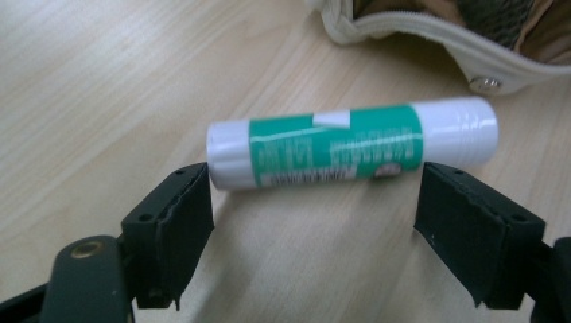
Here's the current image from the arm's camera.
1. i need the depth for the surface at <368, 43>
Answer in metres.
Around 0.149 metres.
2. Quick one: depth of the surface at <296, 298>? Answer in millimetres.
Around 102 millimetres.
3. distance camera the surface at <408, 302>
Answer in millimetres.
Around 100 millimetres.
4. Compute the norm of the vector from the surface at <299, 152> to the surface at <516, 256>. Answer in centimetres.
Around 6.5 centimetres.
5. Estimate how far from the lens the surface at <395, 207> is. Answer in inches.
Around 4.5 inches.
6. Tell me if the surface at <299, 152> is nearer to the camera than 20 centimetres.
Yes.
